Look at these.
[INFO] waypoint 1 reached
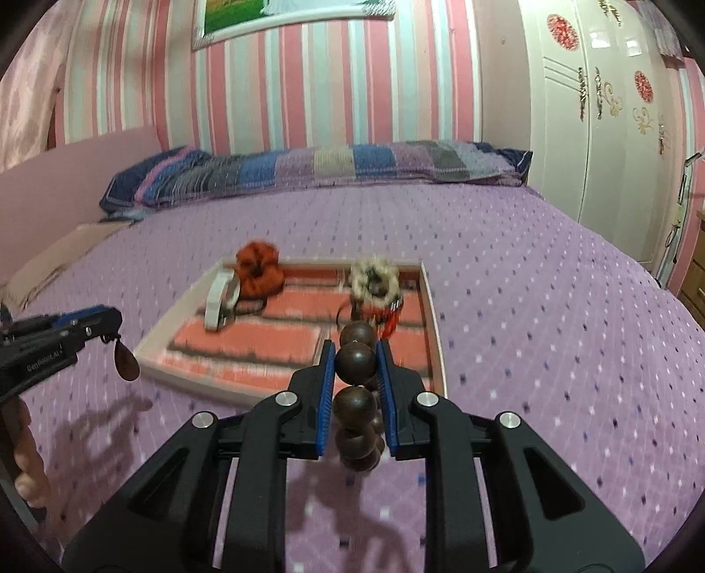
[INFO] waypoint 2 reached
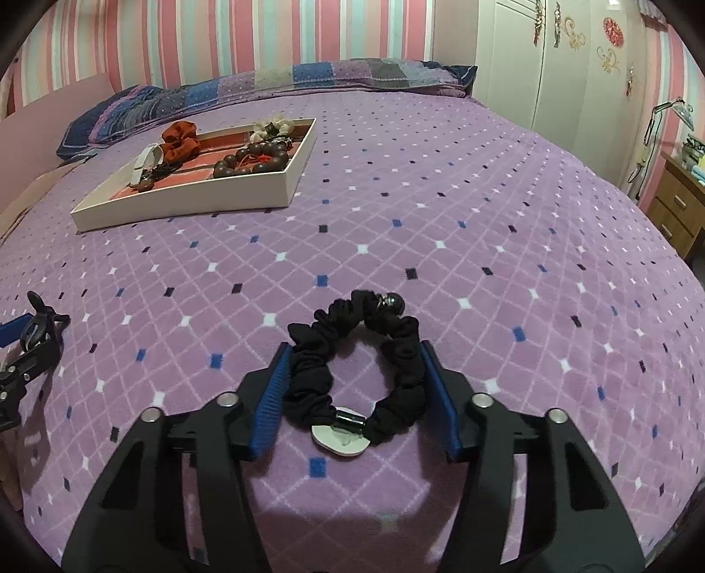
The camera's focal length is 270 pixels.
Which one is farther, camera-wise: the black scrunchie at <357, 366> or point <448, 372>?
The black scrunchie at <357, 366>
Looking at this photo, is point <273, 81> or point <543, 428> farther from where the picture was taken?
Point <273, 81>
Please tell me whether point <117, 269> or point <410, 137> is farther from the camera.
Point <410, 137>
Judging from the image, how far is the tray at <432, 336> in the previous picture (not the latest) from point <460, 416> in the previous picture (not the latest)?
21.4 centimeters
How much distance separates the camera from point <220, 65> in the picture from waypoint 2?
115.8 centimeters
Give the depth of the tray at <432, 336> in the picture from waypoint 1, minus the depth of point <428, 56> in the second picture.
-97.3 centimeters
